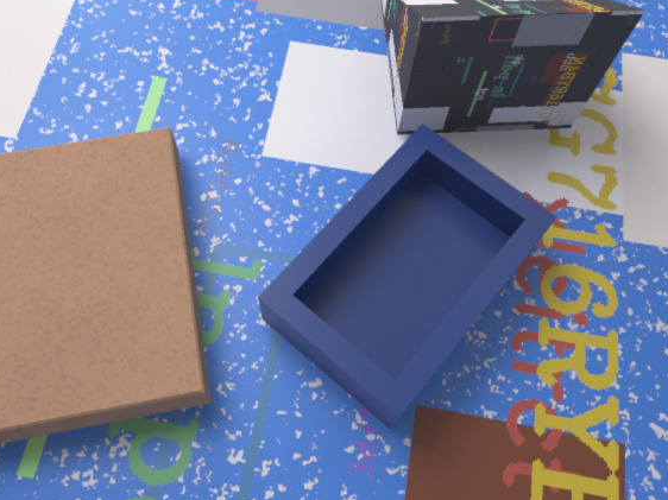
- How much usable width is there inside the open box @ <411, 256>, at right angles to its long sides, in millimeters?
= 45
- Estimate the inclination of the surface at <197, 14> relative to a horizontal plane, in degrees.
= 0
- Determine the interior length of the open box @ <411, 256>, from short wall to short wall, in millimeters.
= 77
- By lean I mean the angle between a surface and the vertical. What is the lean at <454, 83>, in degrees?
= 0
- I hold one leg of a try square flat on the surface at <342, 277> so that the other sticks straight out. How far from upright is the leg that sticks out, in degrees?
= 0
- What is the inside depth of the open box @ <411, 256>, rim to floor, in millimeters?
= 18
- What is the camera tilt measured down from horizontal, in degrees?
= 67
